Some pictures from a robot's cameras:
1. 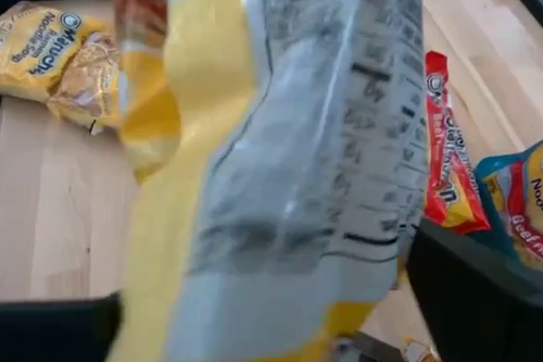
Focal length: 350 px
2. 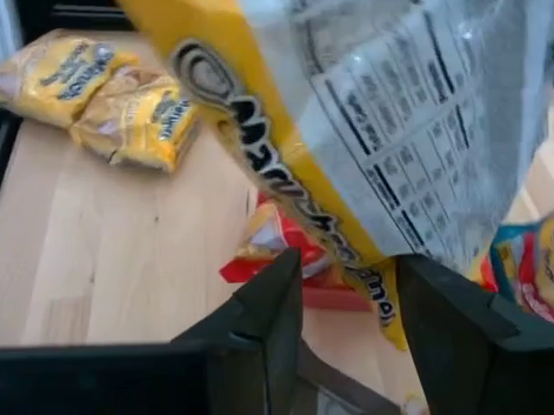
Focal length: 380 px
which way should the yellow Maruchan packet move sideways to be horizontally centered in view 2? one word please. right
